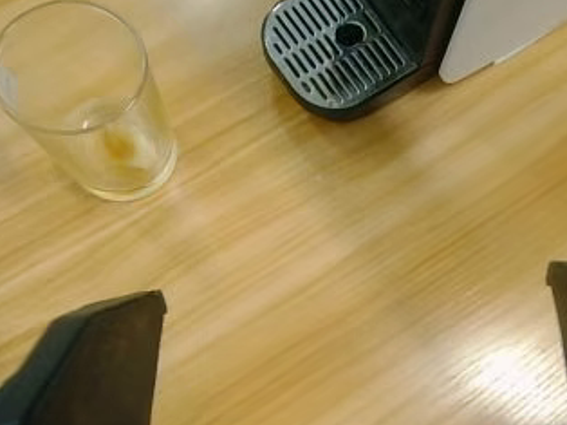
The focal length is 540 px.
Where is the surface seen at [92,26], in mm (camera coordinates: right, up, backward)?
(-95, 91, -313)

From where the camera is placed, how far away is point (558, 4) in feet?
1.195

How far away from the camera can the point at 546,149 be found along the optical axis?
0.360 m

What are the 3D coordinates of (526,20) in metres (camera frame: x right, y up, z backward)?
(0.153, 0.119, -0.355)

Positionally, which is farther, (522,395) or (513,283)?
(513,283)

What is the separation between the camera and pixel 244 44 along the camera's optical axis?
15.37 inches

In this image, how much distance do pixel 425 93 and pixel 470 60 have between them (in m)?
0.034

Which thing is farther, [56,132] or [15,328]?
[15,328]

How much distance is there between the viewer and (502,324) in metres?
0.315

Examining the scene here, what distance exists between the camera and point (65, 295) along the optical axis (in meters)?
0.328

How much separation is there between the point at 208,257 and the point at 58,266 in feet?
0.284

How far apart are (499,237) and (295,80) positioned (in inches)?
6.32

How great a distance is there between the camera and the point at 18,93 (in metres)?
0.311

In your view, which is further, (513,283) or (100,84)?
(100,84)

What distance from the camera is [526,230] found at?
33.8cm

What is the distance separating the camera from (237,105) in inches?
14.70

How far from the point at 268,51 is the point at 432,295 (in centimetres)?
18.0
